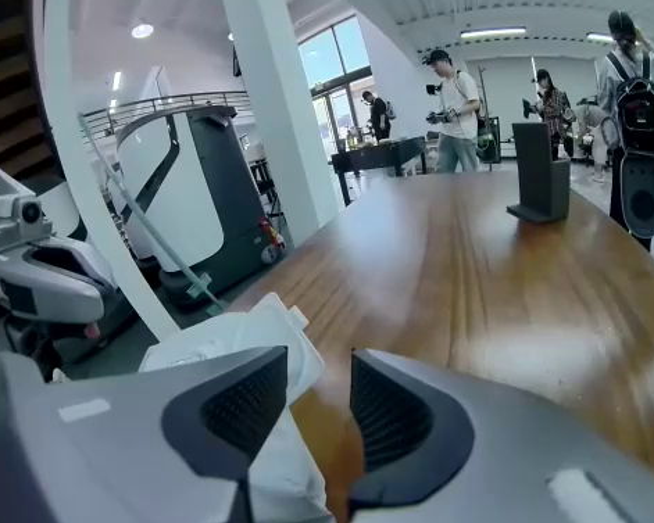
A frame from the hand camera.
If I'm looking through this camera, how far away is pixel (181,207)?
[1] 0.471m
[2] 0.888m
2
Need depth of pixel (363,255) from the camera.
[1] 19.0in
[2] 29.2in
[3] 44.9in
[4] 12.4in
4
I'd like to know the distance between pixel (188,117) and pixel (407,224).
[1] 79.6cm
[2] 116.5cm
2
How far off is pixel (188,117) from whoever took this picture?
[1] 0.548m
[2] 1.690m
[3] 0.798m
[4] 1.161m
3
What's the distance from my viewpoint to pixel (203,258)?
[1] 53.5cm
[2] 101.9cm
2
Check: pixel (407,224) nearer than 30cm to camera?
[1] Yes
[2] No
2
